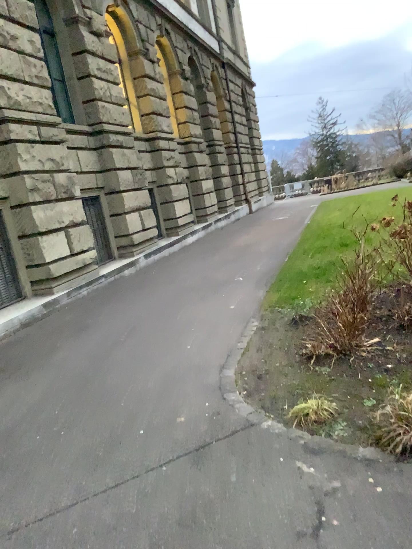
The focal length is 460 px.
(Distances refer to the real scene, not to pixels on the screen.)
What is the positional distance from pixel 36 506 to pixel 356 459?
174cm

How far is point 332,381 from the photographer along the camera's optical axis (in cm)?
331

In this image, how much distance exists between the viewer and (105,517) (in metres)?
2.31

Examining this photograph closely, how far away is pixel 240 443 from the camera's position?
274cm

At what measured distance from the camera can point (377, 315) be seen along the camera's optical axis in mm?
3885

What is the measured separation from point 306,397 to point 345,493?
3.32 ft

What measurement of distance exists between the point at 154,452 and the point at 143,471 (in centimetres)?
19

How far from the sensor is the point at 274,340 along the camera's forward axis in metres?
4.41

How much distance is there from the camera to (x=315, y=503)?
2137 millimetres

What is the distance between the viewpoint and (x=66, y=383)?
13.8 feet

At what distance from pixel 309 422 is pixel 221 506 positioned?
2.82 ft

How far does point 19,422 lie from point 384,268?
11.2 ft

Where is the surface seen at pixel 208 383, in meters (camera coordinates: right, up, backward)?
(0.03, -0.94, -3.72)

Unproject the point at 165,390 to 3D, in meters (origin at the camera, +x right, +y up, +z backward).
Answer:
(-0.32, -0.99, -3.72)

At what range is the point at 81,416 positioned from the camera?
3.51m

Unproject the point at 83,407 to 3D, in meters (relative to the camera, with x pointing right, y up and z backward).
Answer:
(-0.97, -1.11, -3.65)

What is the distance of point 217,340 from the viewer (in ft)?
15.6
